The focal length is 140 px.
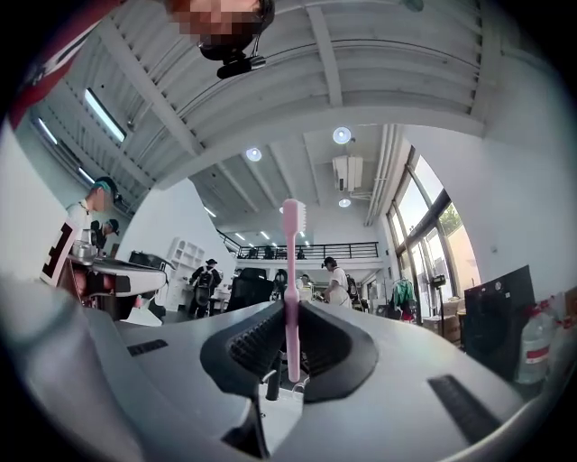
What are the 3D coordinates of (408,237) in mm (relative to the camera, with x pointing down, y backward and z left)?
(142, -3647, -3842)

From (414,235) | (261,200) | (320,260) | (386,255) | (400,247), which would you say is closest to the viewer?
(414,235)

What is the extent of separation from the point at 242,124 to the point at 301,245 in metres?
6.399

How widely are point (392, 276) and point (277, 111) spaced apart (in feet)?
19.432

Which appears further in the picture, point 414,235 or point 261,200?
point 261,200

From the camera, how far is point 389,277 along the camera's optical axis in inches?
183.83

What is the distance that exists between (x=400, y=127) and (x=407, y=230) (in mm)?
3207

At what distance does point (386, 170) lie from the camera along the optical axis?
12.838ft

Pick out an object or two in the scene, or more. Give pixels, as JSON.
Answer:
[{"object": "pink toothbrush", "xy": [289, 272]}]

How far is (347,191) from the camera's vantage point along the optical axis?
21.090 feet

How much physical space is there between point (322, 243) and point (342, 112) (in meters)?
6.350

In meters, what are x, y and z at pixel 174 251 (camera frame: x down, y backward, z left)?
(0.479, -2.975, 3.131)

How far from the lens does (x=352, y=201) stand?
687.2cm

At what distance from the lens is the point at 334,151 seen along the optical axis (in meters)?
4.836

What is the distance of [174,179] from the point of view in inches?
75.55

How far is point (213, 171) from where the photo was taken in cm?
605.8

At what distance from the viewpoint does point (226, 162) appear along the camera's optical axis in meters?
5.828

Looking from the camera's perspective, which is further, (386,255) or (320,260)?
(320,260)
